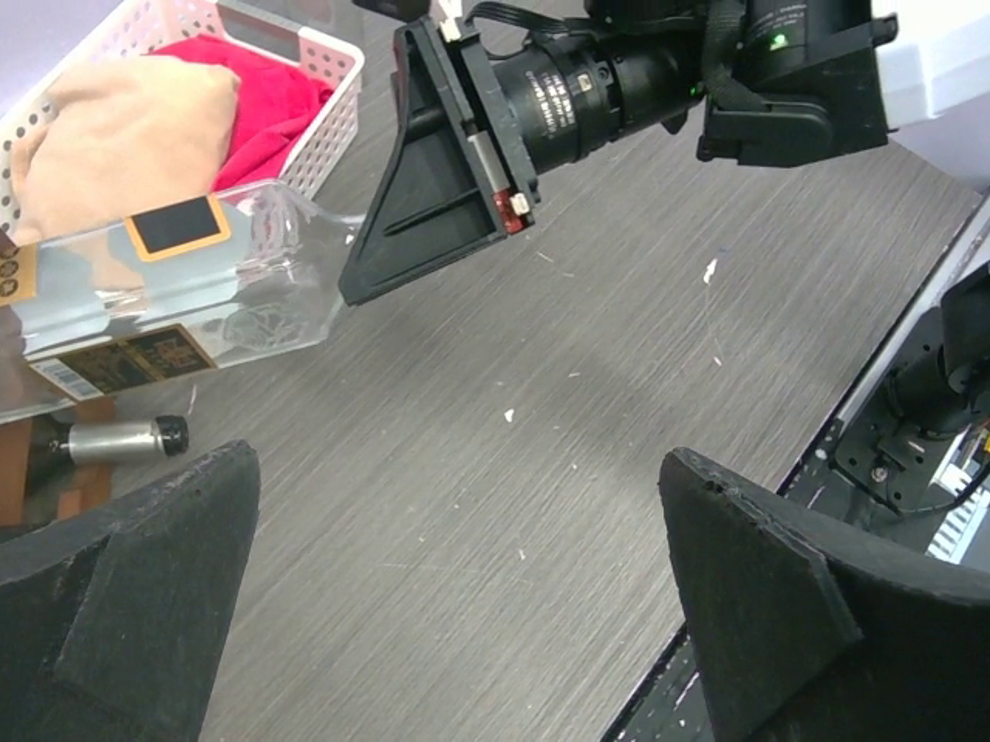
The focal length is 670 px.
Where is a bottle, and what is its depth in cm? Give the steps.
Position in the image: (170, 294)
Edge pixels: (100, 229), (140, 385)
Size in pixels = √((140 − 100)² + (385 − 229)²) = 161 px
Actual size ≈ 7.4 cm
Depth = focal length × actual size ÷ size in pixels = 670 × 7.4 ÷ 161 = 30.8 cm
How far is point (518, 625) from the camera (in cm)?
45.9
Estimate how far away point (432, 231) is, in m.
0.308
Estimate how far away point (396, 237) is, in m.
0.307
